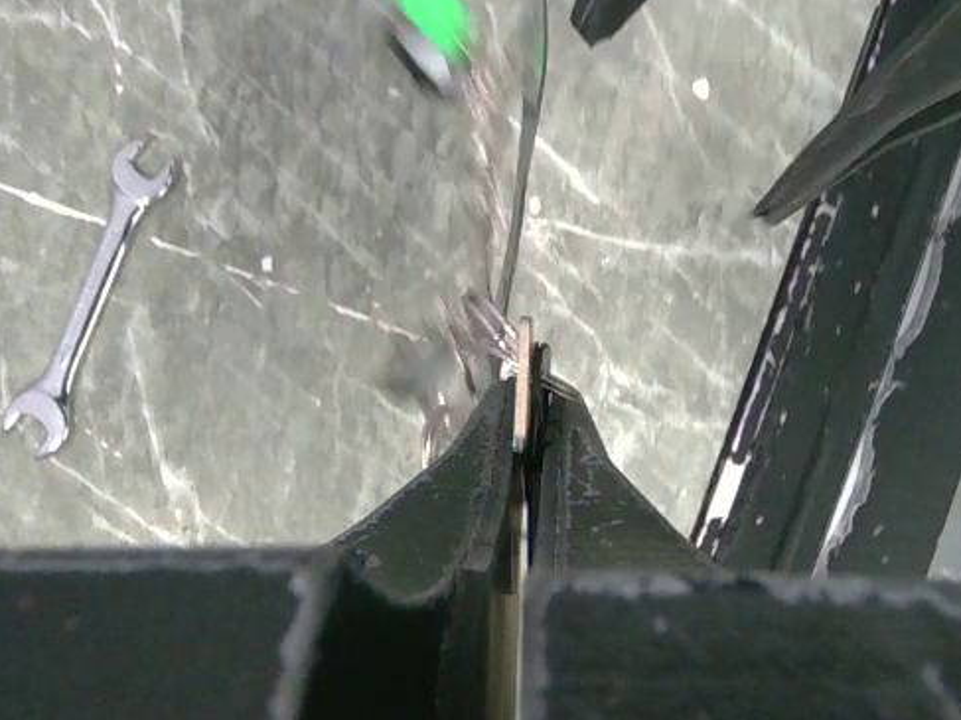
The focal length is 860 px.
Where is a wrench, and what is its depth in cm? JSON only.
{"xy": [135, 188], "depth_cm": 43.8}
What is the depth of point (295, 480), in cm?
44.0
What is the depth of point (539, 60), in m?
0.447
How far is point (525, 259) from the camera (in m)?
0.444
